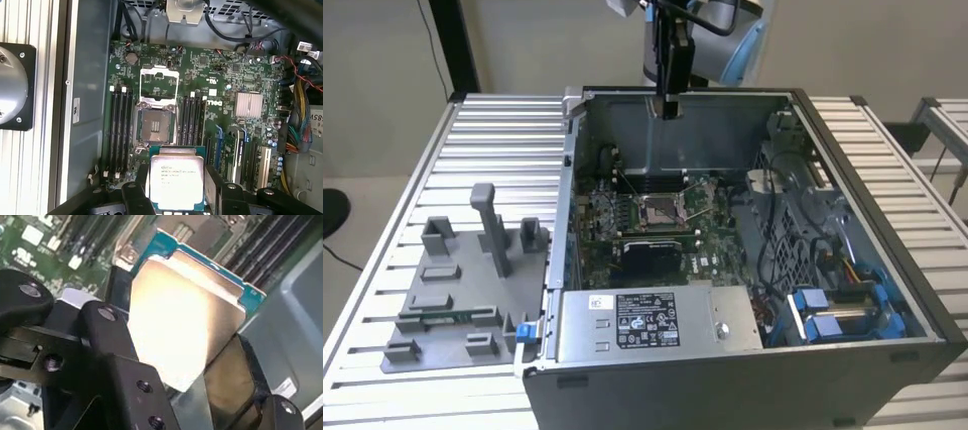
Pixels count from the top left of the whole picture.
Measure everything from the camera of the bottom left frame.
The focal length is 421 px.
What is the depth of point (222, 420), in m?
0.137
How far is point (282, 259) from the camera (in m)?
0.340
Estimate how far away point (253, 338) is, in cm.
34.2
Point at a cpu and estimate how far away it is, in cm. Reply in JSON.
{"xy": [181, 322], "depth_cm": 14.3}
